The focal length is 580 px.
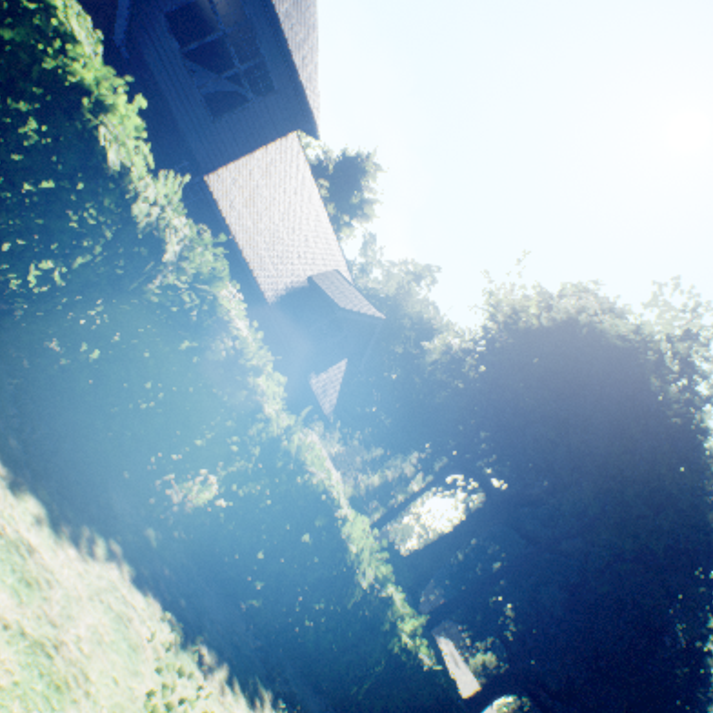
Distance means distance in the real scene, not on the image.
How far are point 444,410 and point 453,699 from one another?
106ft

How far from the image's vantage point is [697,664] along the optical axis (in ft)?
141

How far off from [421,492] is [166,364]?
40.4m

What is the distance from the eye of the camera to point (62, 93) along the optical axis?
5.08 meters

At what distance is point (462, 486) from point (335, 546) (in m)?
46.1

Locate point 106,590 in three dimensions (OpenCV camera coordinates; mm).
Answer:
(-2215, 2040, 5322)

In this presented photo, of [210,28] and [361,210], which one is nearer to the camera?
[210,28]

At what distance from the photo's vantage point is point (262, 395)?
7.67 metres

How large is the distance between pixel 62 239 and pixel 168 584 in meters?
4.13

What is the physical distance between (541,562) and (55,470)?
50346 mm

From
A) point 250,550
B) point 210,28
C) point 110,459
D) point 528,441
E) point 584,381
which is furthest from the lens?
point 528,441

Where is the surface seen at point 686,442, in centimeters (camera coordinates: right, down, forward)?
(2276, 578, 4108)

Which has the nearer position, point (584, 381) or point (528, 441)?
point (584, 381)

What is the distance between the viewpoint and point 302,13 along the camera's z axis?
50.9 feet

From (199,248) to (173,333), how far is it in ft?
3.48

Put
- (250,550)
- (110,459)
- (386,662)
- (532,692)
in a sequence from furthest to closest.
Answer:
(532,692), (386,662), (250,550), (110,459)

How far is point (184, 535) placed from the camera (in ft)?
29.1

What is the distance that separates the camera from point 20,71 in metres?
4.88

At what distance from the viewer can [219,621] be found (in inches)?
323

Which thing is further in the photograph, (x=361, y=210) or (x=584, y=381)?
(x=361, y=210)

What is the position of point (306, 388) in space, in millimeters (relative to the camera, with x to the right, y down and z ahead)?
(-1780, 1044, 20702)

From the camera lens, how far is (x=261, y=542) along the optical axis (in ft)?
29.4

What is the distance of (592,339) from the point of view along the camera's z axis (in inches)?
1539
